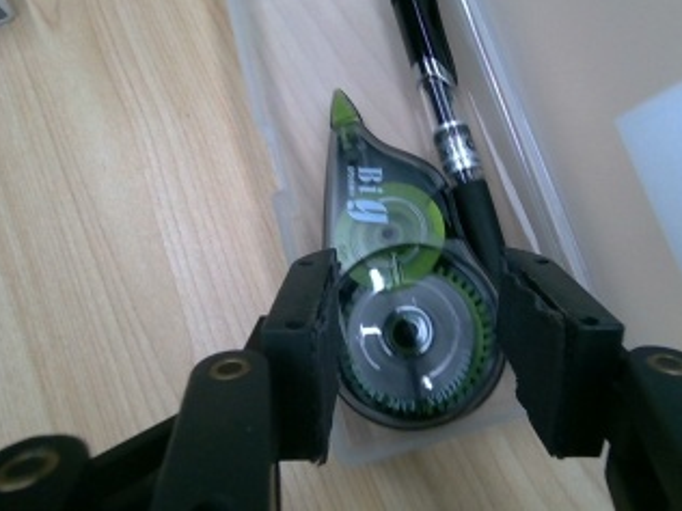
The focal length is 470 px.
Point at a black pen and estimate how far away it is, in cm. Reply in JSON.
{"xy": [413, 16], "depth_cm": 15.2}
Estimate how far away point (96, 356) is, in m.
0.138
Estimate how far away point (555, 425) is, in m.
0.074
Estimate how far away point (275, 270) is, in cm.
14.4
